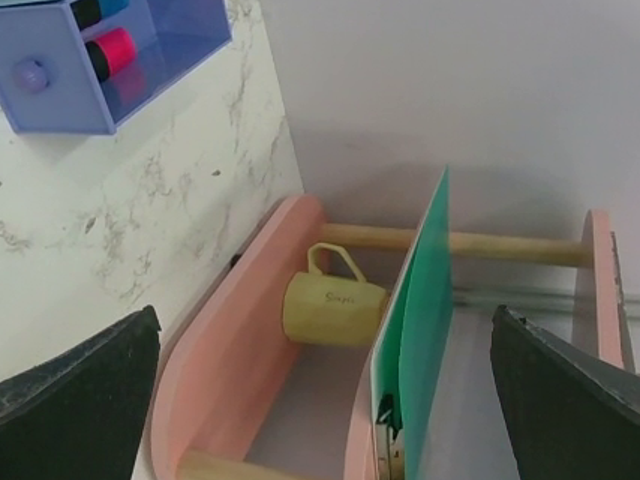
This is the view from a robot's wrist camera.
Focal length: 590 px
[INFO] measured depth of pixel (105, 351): 11 cm
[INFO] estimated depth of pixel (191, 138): 54 cm
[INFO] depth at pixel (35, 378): 10 cm
